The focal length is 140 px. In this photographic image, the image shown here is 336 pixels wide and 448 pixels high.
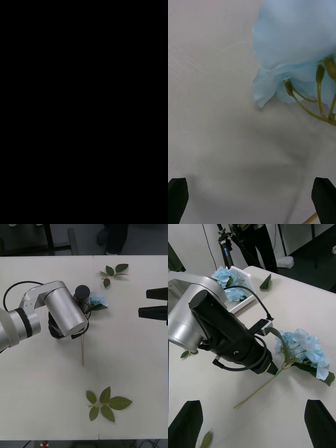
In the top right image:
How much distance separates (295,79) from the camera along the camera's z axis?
9.6cm

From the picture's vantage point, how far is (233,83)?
104 mm

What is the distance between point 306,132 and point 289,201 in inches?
2.56

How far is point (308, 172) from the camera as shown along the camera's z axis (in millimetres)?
120

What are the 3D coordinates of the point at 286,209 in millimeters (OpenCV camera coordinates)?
(31, 89, 126)

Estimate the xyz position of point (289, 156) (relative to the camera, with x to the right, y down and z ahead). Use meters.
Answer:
(0.031, 0.037, 0.117)

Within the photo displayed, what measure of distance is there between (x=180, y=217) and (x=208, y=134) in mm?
56

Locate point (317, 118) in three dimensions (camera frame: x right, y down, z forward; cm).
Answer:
(5.1, 0.5, 11.1)

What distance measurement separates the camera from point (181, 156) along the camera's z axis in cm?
11.3

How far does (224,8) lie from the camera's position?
0.311 feet

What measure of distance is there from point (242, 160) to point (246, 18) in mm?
106

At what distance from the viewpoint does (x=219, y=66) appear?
0.102 m

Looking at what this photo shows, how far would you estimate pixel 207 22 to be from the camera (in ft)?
0.315

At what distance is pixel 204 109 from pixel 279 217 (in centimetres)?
11.8

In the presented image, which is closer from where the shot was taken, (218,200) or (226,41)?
(226,41)

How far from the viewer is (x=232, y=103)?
0.107 m

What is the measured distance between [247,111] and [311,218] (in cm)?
11.6

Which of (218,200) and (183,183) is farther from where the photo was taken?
(218,200)

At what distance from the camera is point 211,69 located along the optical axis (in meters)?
0.102
